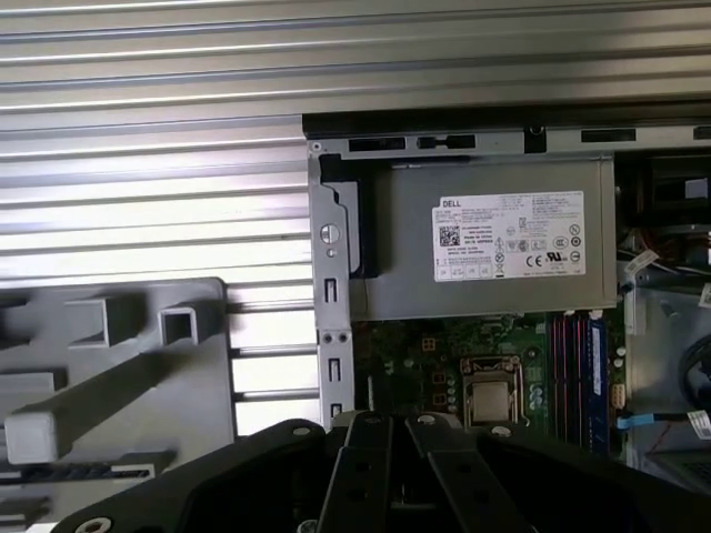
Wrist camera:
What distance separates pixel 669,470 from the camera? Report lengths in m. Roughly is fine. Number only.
0.38

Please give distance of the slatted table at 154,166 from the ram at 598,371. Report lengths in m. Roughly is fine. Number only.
0.40

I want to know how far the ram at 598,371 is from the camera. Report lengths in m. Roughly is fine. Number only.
0.35

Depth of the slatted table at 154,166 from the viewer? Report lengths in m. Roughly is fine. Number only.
0.37

